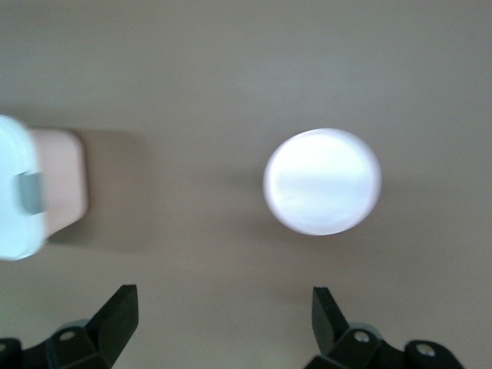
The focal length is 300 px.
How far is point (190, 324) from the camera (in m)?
0.636
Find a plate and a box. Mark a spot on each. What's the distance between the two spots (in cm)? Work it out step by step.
Plate: at (324, 181), depth ≈ 51.8 cm
Box: at (15, 192), depth ≈ 47.3 cm
Difference in the image plane ≈ 50.6 cm
Depth difference = 51.8 − 47.3 = 4.5 cm
Total distance = √(difference in the image plane² + depth difference²) = √(50.6² + 4.5²) = 50.8 cm
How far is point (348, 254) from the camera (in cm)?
54.2
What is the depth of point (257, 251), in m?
0.576
